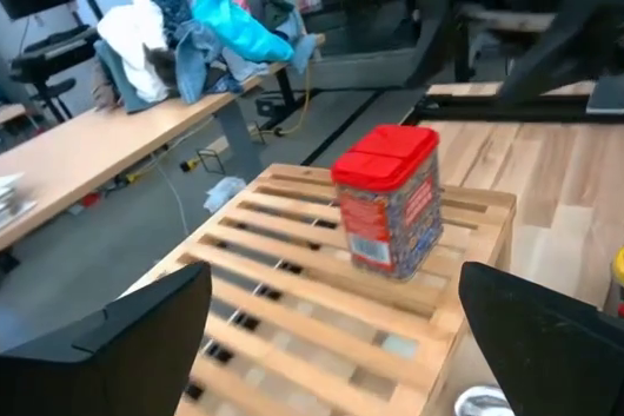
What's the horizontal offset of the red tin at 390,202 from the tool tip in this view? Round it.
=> 0.04 m to the right
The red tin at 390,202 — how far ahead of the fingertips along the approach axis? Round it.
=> Approximately 0.11 m
